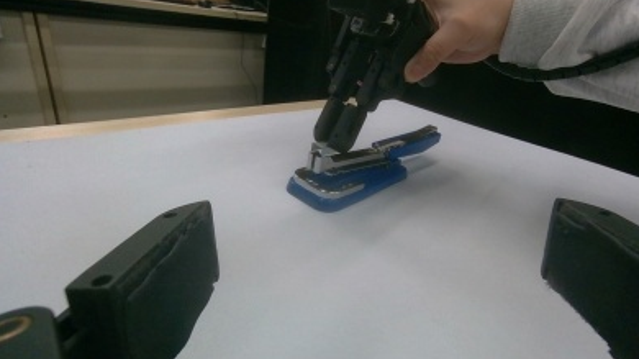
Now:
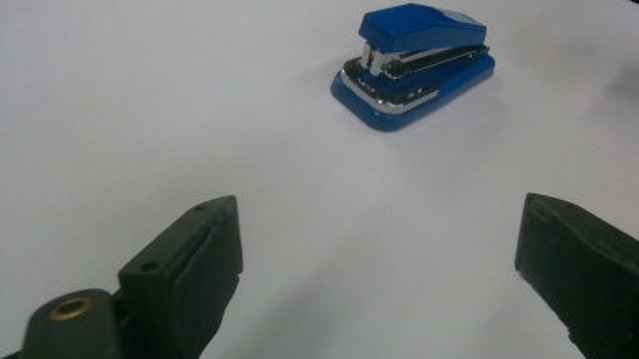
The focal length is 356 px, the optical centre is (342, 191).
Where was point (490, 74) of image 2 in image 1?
[403, 177]
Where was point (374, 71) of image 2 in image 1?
[316, 170]
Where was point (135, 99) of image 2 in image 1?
[140, 196]
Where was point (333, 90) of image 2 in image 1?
[288, 189]
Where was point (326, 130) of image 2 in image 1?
[284, 212]
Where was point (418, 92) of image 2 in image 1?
[349, 185]
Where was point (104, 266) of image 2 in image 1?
hidden
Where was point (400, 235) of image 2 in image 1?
[340, 270]
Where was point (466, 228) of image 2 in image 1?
[389, 265]
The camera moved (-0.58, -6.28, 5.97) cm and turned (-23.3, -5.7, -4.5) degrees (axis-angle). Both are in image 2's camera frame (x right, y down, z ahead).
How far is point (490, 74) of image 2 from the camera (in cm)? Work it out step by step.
Match in image 1: (403, 177)
Lens distortion: small
Without the rotation = (403, 177) rotated by (23.3, 5.7, 4.5) degrees = (457, 26)
Shift in y = 26 - 74 = -48 px
Pixels from centre = 26 - 191 = -165 px
Depth = (focal length × move down - pixels from centre × move ahead) / shift = (356 × (-6.28) - (-165) × 5.97) / (-48) = (-2235.68 - (-985.05)) / (-48) = -1250.63 / (-48) = 26.1 cm
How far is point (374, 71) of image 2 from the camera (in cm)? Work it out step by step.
Match in image 1: (316, 170)
Lens distortion: small
Without the rotation = (316, 170) rotated by (23.3, 5.7, 4.5) degrees = (359, 12)
Shift in y = 12 - 71 = -59 px
Pixels from centre = 12 - 191 = -179 px
Depth = (focal length × move down - pixels from centre × move ahead) / shift = (356 × (-6.28) - (-179) × 5.97) / (-59) = (-2235.68 - (-1068.63)) / (-59) = -1167.05 / (-59) = 19.8 cm
